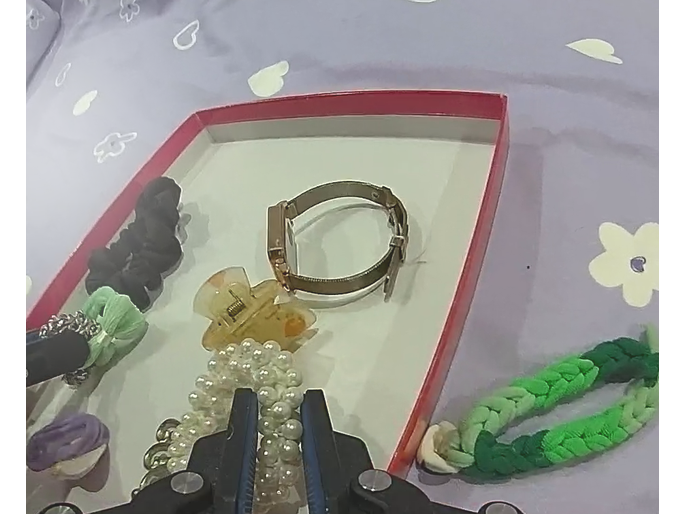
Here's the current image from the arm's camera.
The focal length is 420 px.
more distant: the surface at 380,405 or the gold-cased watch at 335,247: The gold-cased watch at 335,247.
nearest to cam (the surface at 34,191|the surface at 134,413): The surface at 134,413.
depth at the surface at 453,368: 5.5 inches.
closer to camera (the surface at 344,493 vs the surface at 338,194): The surface at 344,493.
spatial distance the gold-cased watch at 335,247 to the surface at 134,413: 4.7 inches.
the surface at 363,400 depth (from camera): 5.5 inches.
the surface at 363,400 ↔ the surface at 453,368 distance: 1.3 inches.
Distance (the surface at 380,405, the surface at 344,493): 2.5 inches.
